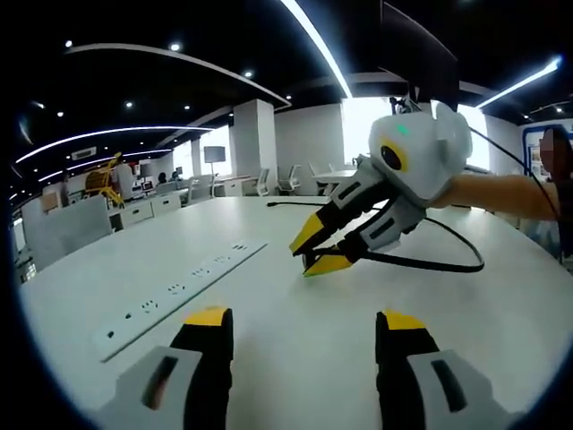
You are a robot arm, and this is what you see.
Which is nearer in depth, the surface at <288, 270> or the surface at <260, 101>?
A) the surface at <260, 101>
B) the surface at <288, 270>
B) the surface at <288, 270>
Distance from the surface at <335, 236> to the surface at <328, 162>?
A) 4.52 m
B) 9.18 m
A) 4.52 m
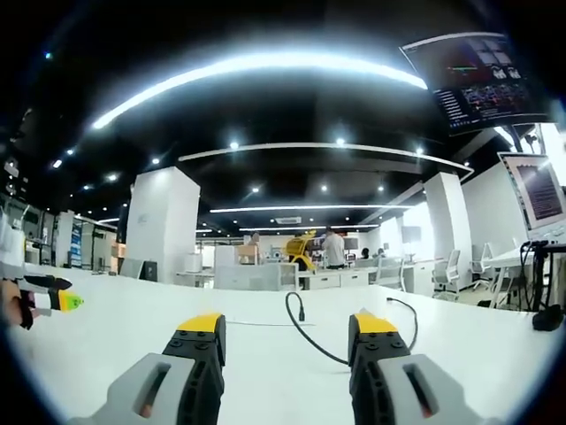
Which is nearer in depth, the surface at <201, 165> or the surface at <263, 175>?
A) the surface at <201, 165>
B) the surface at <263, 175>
A) the surface at <201, 165>
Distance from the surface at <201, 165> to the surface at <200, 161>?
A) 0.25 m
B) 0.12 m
B) 0.12 m
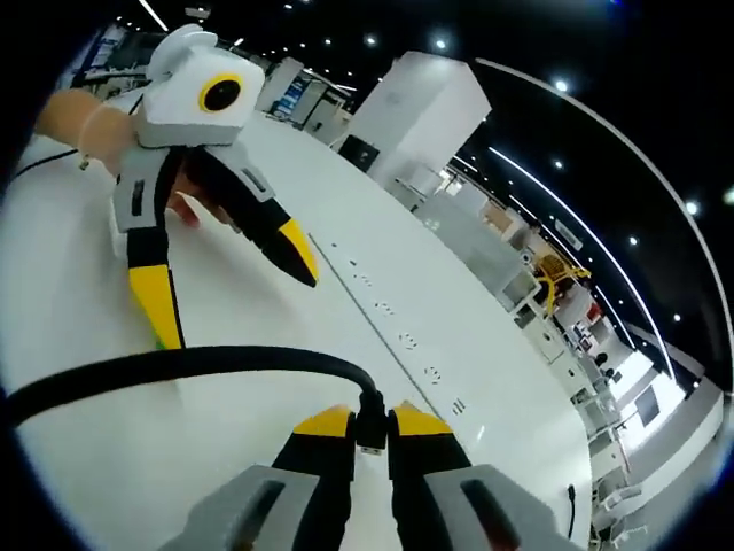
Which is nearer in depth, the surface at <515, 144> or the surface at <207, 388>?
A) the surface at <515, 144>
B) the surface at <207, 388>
B) the surface at <207, 388>
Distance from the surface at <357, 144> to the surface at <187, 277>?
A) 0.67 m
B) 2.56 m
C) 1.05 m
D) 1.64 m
B) 2.56 m
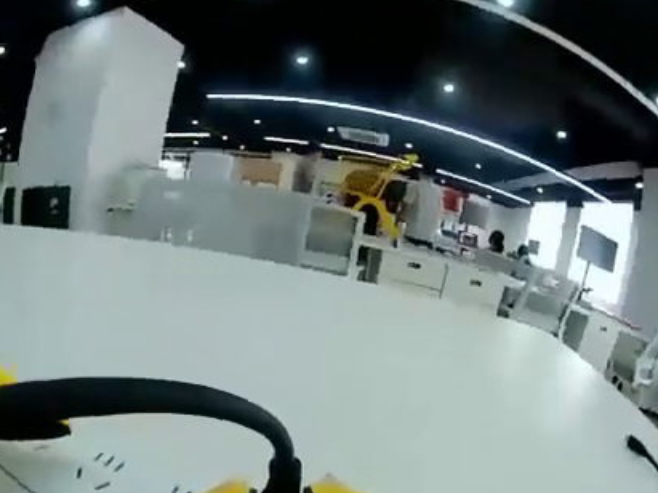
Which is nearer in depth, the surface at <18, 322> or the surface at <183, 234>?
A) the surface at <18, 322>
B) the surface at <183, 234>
A) the surface at <18, 322>
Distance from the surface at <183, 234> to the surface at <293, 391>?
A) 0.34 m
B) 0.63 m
B) 0.63 m
